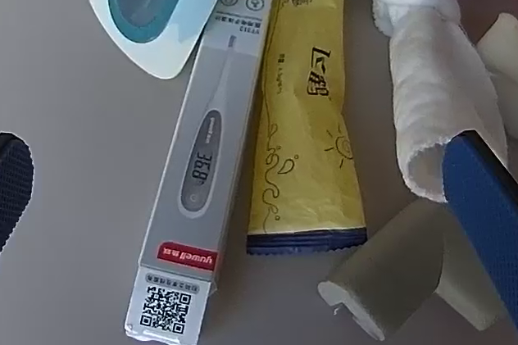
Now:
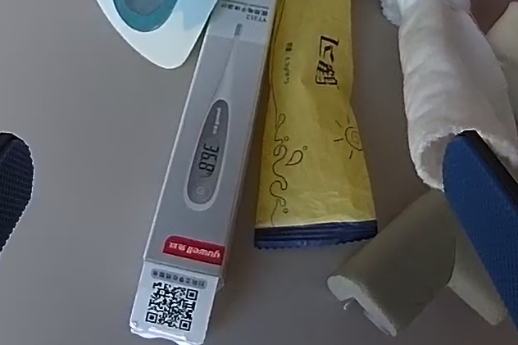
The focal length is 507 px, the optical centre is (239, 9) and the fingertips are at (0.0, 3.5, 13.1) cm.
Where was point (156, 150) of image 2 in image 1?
[151, 159]
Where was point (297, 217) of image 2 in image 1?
[289, 224]
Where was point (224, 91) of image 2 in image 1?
[218, 101]
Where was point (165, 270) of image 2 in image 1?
[160, 275]
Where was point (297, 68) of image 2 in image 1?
[290, 79]
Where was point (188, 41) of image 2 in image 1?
[183, 52]
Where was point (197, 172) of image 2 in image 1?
[191, 180]
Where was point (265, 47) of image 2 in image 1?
[258, 58]
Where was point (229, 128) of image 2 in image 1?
[223, 137]
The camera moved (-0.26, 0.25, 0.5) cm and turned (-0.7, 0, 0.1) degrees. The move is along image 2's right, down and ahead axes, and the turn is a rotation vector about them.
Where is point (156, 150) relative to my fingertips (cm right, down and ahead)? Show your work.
In image 1: (151, 159)
Lens distortion: small
Without the rotation = (151, 159) rotated by (0.7, 0, -0.1) degrees = (152, 152)
Parallax in x = 152 - 156 = -4 px, too small to triangulate
Depth by eye ≈ 20.3 cm
Right of the camera ≈ -3.5 cm
Down from the camera ≈ 5.9 cm
From the fingertips = (right, down, depth) - fingertips = (-3.5, 5.9, 20.3) - (0.0, 3.5, 13.1) = (-3.5, 2.4, 7.2) cm
Between the fingers? no
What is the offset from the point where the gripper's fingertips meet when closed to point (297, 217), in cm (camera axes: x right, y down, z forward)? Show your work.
In image 1: (289, 224)
Lens distortion: too large to triangulate
Depth by eye ≈ 18.1 cm
Right of the camera ≈ 2.2 cm
Down from the camera ≈ 7.9 cm
From the fingertips = (right, down, depth) - fingertips = (2.2, 7.9, 18.1) - (0.0, 3.5, 13.1) = (2.2, 4.4, 5.0) cm
Between the fingers? no
